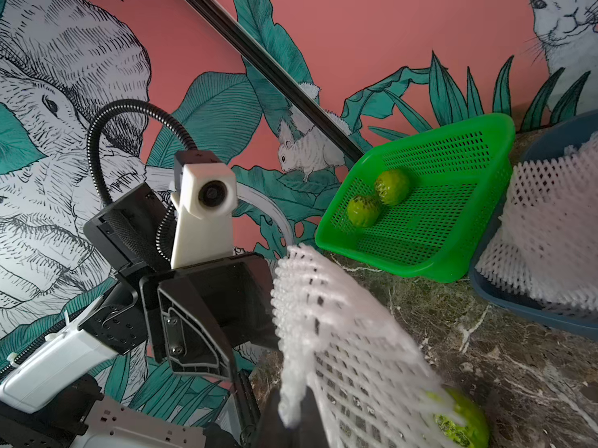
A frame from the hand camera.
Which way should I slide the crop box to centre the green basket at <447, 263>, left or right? right
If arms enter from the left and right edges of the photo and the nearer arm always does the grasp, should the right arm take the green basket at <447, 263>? yes
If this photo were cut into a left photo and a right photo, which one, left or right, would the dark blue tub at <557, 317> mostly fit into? right
